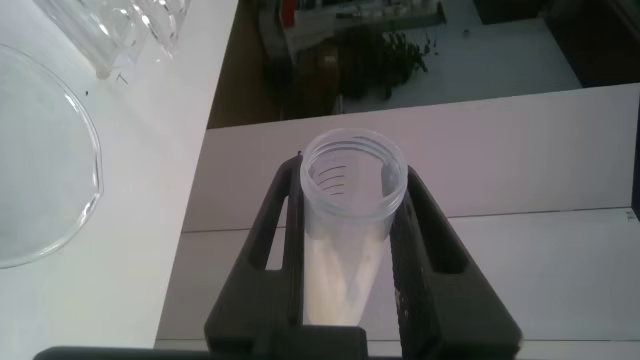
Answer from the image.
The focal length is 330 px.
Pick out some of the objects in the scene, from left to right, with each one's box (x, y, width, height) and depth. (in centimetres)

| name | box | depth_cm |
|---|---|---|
| clear glass petri dish | [0, 44, 102, 224] | 23.0 |
| green plant | [335, 28, 94, 72] | 381.6 |

